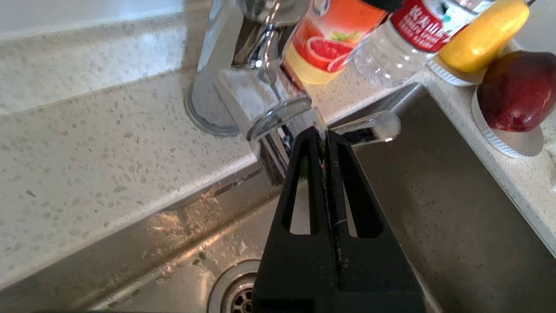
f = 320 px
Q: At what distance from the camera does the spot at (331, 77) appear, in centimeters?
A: 27.4
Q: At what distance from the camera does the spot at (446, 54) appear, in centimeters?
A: 35.1
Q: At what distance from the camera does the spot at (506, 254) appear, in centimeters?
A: 36.7
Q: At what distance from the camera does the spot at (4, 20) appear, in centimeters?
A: 15.3
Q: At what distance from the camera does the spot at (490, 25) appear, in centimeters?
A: 32.0
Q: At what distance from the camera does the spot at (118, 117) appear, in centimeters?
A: 21.2
